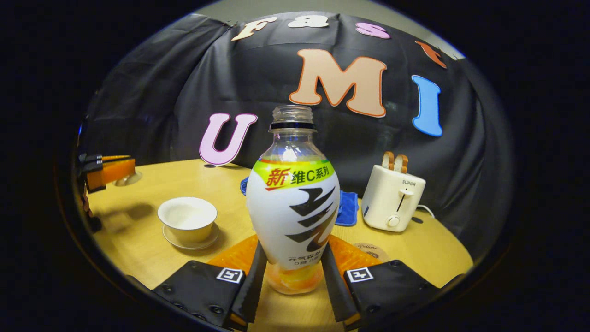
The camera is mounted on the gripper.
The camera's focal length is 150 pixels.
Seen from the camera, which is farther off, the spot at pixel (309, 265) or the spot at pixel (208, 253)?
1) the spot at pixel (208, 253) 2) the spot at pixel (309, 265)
1
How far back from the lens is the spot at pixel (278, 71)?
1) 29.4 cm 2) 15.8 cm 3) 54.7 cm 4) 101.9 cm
3
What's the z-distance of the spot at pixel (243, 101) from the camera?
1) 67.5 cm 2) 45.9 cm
1
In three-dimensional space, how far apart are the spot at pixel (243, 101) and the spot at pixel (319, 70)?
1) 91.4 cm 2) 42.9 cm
2
